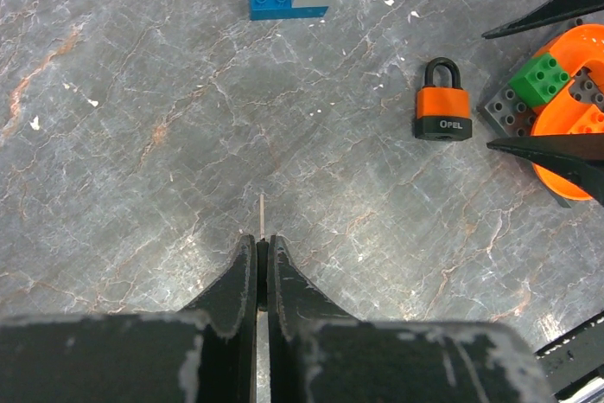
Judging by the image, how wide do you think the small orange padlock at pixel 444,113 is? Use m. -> 0.044 metres
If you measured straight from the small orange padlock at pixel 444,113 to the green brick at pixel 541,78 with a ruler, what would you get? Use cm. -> Straight line: 9.0 centimetres.
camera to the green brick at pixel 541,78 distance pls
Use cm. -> It's 31.3 centimetres away.
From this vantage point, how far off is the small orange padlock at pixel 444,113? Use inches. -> Looks like 12.2 inches.
